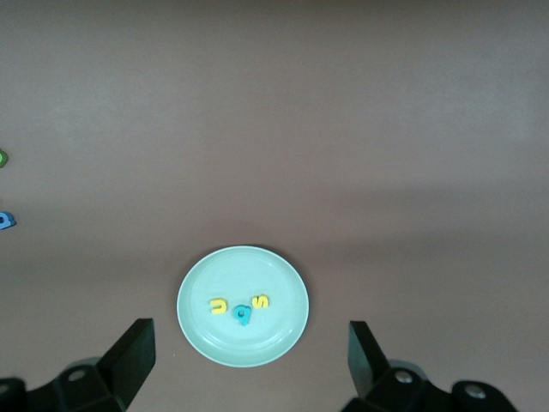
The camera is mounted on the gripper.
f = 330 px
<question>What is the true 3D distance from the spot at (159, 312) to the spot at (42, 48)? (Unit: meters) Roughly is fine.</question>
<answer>0.41 m</answer>
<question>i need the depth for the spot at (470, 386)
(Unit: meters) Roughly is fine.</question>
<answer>0.10 m</answer>
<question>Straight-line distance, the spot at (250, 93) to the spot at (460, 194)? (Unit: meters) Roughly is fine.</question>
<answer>0.35 m</answer>
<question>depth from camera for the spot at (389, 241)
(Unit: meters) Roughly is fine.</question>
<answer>0.51 m</answer>
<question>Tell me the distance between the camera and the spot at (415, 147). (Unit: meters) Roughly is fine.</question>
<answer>0.48 m</answer>
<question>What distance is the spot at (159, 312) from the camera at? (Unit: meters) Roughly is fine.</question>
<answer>0.52 m</answer>
